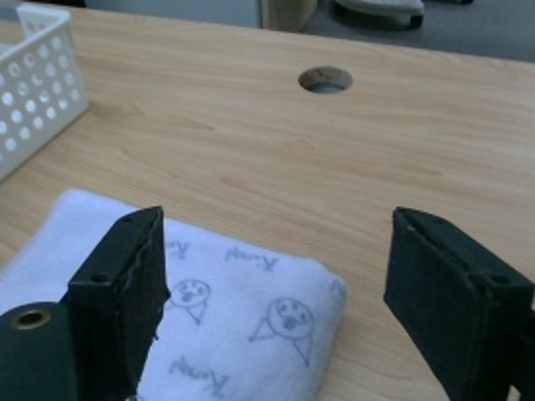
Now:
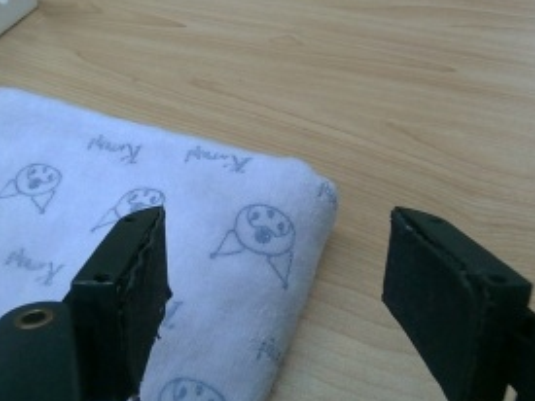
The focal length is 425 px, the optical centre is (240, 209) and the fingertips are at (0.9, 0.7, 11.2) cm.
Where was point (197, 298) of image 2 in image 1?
[240, 373]
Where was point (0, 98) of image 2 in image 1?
[72, 198]
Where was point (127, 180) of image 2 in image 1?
[178, 272]
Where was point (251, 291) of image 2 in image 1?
[281, 368]
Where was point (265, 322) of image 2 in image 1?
[292, 393]
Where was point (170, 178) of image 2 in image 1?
[214, 273]
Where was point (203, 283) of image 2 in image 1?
[244, 361]
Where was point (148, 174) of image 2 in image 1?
[196, 268]
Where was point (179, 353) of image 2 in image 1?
out of view
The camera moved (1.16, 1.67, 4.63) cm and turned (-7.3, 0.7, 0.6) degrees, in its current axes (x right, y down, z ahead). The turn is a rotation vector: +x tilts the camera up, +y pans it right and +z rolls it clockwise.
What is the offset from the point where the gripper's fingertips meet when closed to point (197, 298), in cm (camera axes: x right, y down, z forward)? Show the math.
In image 1: (240, 373)
Lens distortion: small
With the camera's turn undone = (240, 373) rotated by (7.3, -0.7, -0.6) degrees = (236, 313)
Parallax in x = 236 - 197 = 39 px
Pixels from centre = 236 - 240 = -4 px
Depth = (focal length × move right - pixels from centre × move ahead) / parallax = (425 × 1.16 - (-4) × 4.63) / 39 = (493 - (-18.52)) / 39 = 511.52 / 39 = 13.1 cm
Right of the camera = (x - centre x) × depth / focal length = (197 - 240) × 13.1 / 425 = -1.3 cm
Down from the camera = (y - centre y) × depth / focal length = (298 - 209) × 13.1 / 425 = 2.7 cm
Offset = (right, down, depth) - fingertips = (-1.3, 2.7, 13.1) - (0.9, 0.7, 11.2) = (-2.2, 2.0, 1.9) cm
Between the fingers? no
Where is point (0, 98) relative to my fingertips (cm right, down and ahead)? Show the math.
In image 1: (72, 198)
Lens distortion: small
With the camera's turn undone = (72, 198) rotated by (7.3, -0.7, -0.6) degrees = (64, 145)
Parallax in x = 64 - 0 = 64 px
Pixels from centre = 64 - 240 = -176 px
Depth = (focal length × move right - pixels from centre × move ahead) / parallax = (425 × 1.16 - (-176) × 4.63) / 64 = (493 - (-814.88)) / 64 = 1307.88 / 64 = 20.4 cm
Right of the camera = (x - centre x) × depth / focal length = (0 - 240) × 20.4 / 425 = -11.5 cm
Down from the camera = (y - centre y) × depth / focal length = (98 - 209) × 20.4 / 425 = -5.3 cm
Offset = (right, down, depth) - fingertips = (-11.5, -5.3, 20.4) - (0.9, 0.7, 11.2) = (-12.4, -6.0, 9.2) cm
Between the fingers? no
